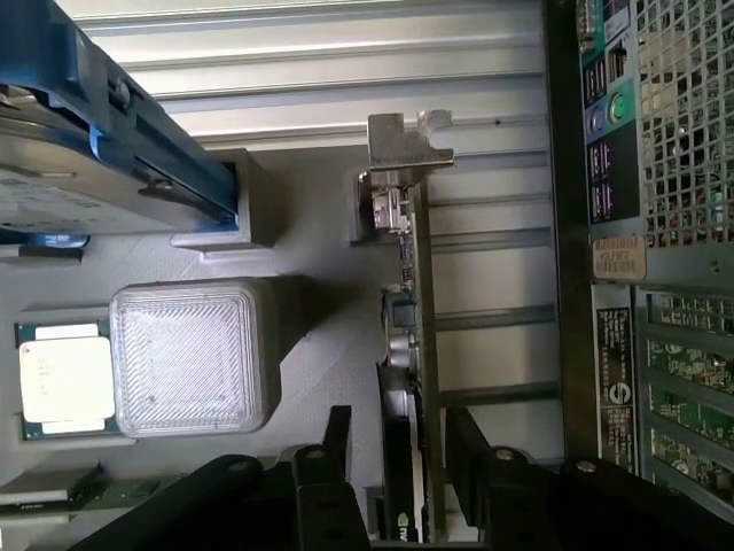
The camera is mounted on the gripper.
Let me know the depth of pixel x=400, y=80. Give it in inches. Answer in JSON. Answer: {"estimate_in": 8.9}
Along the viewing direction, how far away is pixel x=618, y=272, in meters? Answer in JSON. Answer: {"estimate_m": 0.189}
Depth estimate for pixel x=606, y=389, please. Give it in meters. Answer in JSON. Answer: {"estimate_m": 0.212}
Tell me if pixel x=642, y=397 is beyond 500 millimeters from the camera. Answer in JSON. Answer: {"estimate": false}
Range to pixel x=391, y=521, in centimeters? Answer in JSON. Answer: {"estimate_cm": 15.0}
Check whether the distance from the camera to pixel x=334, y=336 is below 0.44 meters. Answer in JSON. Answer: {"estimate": true}
